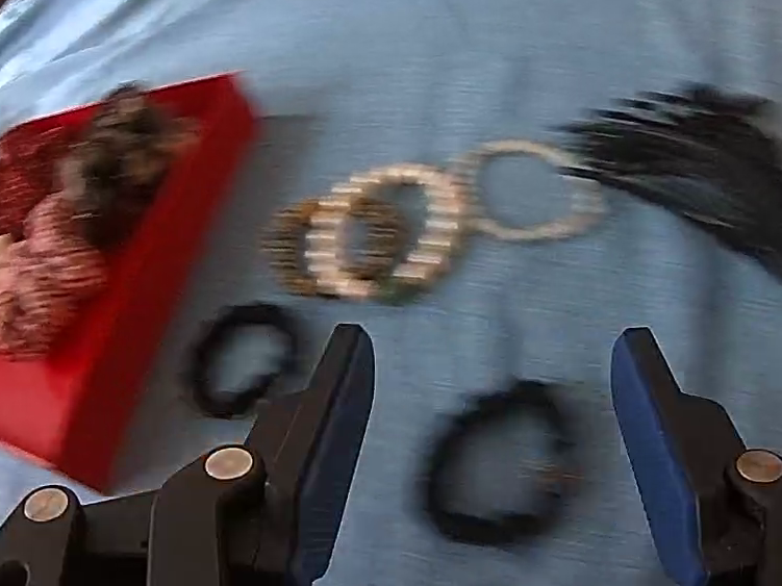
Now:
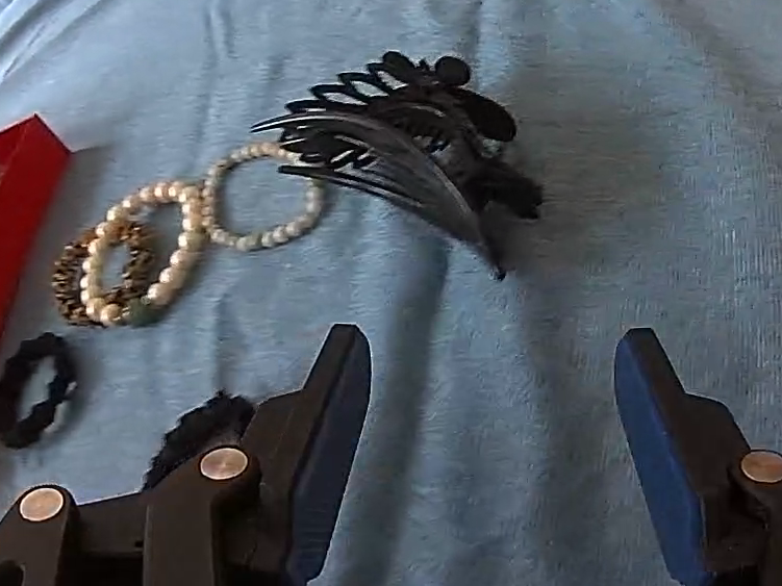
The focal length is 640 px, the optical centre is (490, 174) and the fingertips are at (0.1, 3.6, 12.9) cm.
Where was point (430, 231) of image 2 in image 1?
[713, 246]
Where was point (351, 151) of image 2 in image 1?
[653, 163]
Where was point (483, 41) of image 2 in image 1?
[739, 79]
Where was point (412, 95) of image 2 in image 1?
[722, 123]
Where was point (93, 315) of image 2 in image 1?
[327, 288]
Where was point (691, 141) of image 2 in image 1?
out of view
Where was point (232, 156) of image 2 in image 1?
[488, 148]
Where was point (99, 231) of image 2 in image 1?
[330, 203]
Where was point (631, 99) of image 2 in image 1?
out of view
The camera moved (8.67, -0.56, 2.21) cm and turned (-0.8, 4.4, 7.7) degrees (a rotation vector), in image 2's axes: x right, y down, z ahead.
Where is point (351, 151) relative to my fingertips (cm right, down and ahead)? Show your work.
In image 1: (653, 163)
Lens distortion: small
With the camera's turn undone = (653, 163) rotated by (0.8, -4.4, -7.7) degrees = (598, 136)
Disparity in x = 598 − 351 = 247 px
Pixels from centre = 598 − 490 = 108 px
Depth = (focal length × move right − pixels from centre × move ahead) ÷ disparity = (640 × 8.67 − 108 × 2.21) ÷ 247 = (5548.8 − 238.68) ÷ 247 = 5310.12 ÷ 247 = 21.5 cm
Right of the camera = (x − centre x) × depth ÷ focal length = (351 − 490) × 21.5 ÷ 640 = -4.7 cm
Down from the camera = (y − centre y) × depth ÷ focal length = (151 − 174) × 21.5 ÷ 640 = -0.8 cm
Offset = (right, down, depth) − fingertips = (-4.7, -0.8, 21.5) − (0.1, 3.6, 12.9) = (-4.8, -4.4, 8.6) cm
Would closing now pinch that exact spot? no
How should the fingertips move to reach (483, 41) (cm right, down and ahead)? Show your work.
In image 1: (739, 79)
Lens distortion: too large to triangulate
Depth by eye ≈ 25.6 cm
Right of the camera = (x − centre x) × depth ÷ focal length = (483 − 490) × 25.6 ÷ 640 = -0.3 cm
Down from the camera = (y − centre y) × depth ÷ focal length = (41 − 174) × 25.6 ÷ 640 = -5.3 cm
Offset = (right, down, depth) − fingertips = (-0.3, -5.3, 25.6) − (0.1, 3.6, 12.9) = (-0.4, -8.9, 12.7) cm
Would closing now pinch that exact spot? no
